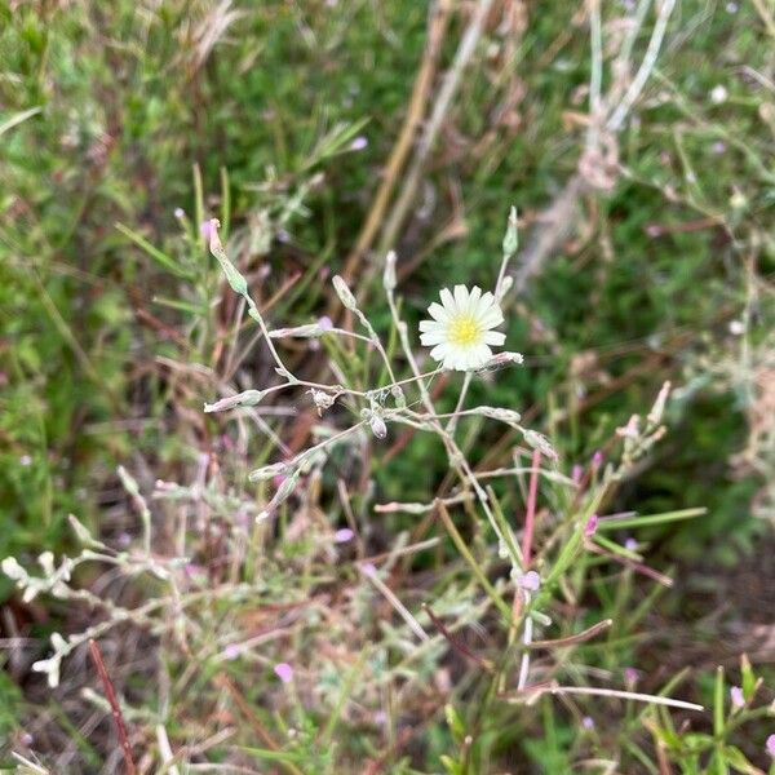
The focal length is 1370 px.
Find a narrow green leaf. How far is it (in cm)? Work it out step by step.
Position in the image: (651, 519)
Edge pixels: (598, 526), (707, 512)
Size in the image = sqrt((707 - 598)^2 + (526 - 512)^2) = 110 px
Real size: about 2.3 cm
Depth = focal length * real size / size in the image = 1370 * 2.3 / 110 = 28.6 cm
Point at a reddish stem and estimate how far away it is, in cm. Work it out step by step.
Position in the image: (114, 707)
Edge pixels: (92, 641), (134, 774)
Size in the image = sqrt((134 - 92)^2 + (774 - 641)^2) = 139 px
Real size: about 2.6 cm
Depth = focal length * real size / size in the image = 1370 * 2.6 / 139 = 25.6 cm
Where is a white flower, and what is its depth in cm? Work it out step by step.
Position in the image: (463, 328)
Edge pixels: (442, 363), (487, 292)
Size in the image = sqrt((487 - 442)^2 + (363 - 292)^2) = 84 px
Real size: about 1.5 cm
Depth = focal length * real size / size in the image = 1370 * 1.5 / 84 = 24.5 cm
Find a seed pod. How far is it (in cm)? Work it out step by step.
Position in the image: (237, 401)
Edge pixels: (204, 410), (265, 393)
Size in the image = sqrt((265 - 204)^2 + (410 - 393)^2) = 63 px
Real size: about 1.1 cm
Depth = focal length * real size / size in the image = 1370 * 1.1 / 63 = 23.9 cm
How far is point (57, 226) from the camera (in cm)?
36.4
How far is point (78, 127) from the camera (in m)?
0.358
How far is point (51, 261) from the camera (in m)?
0.361
